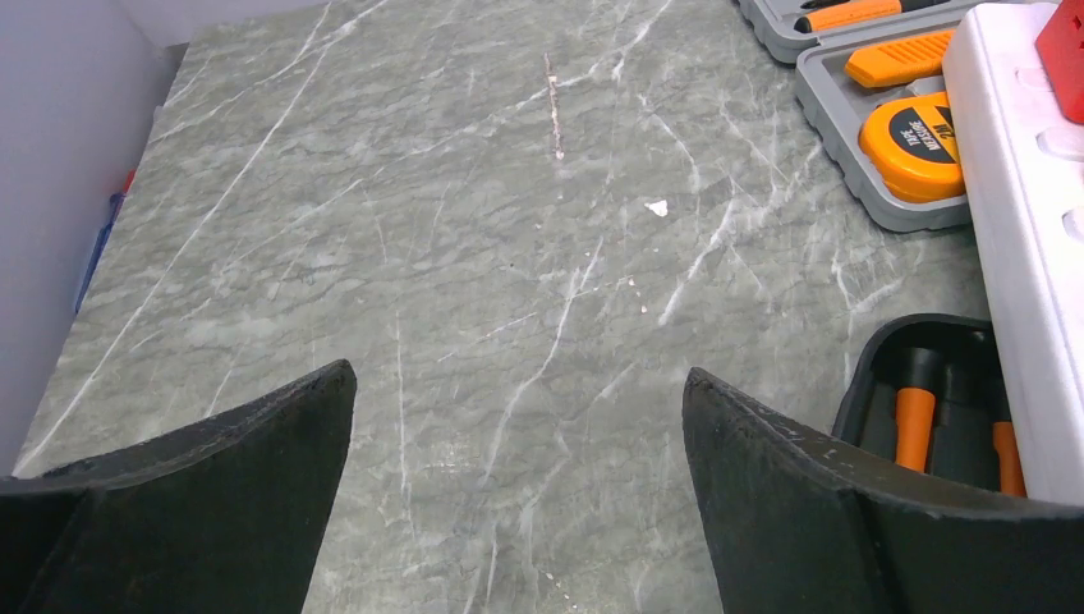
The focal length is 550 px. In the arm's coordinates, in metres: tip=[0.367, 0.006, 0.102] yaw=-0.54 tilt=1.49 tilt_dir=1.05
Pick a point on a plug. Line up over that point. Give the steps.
Plug: at (1059, 44)
Where the gripper would land: (557, 477)
Offset right in the picture: about 0.207 m
Offset up in the picture: about 0.141 m
Picture right, in the arm's axes = (cos(yaw), sin(yaw)) = (cos(-0.54), sin(-0.54)) = (0.858, -0.514)
Picture up, in the arm's axes = (-sin(yaw), cos(yaw)) = (0.514, 0.858)
Move = offset right * picture right + offset up * picture up = 0.207 * (0.858, -0.514) + 0.141 * (0.514, 0.858) = (0.250, 0.015) m
Target = tip + move = (0.367, 0.006) + (0.250, 0.015) = (0.617, 0.021) m
Distance to move = sqrt(0.250^2 + 0.015^2) = 0.250 m
Already lined up (within 0.02 m)? 0.250 >= 0.02, so no
